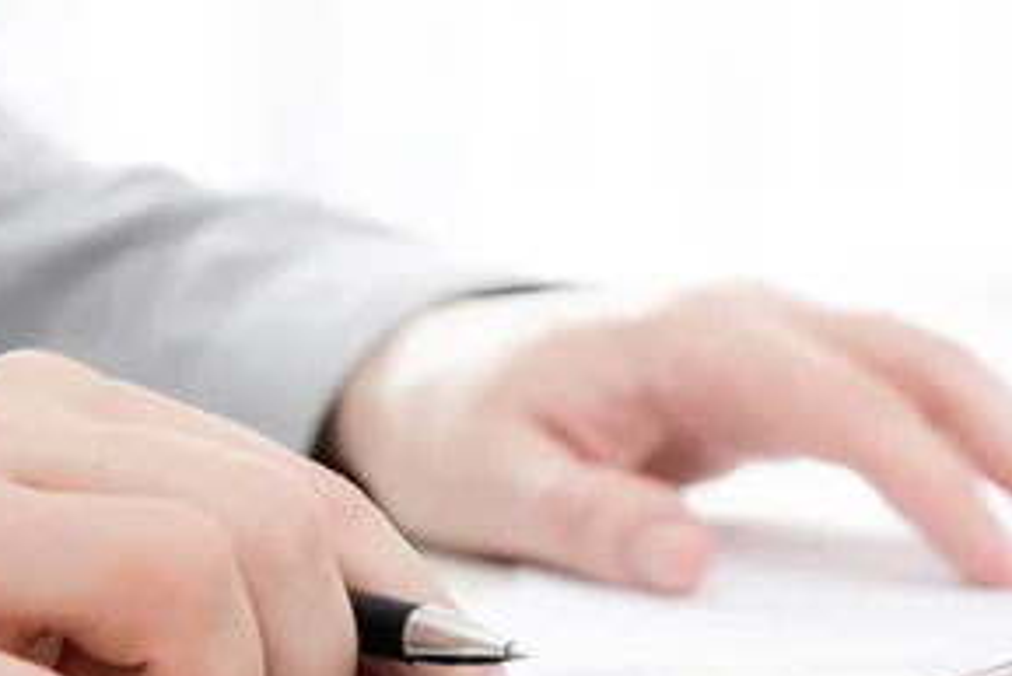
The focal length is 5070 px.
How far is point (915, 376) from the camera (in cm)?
121.1
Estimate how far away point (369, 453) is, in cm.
122.6
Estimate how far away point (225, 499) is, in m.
0.905
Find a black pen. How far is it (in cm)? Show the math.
Pixel: (425, 632)
Edge pixels: (355, 614), (523, 653)
Apparent size = sqrt((523 - 355)^2 + (653 - 614)^2) = 172 px
Real size: about 3.1 cm
Depth = focal length * real size / apparent size = 5070 * 3.1 / 172 = 91.4 cm
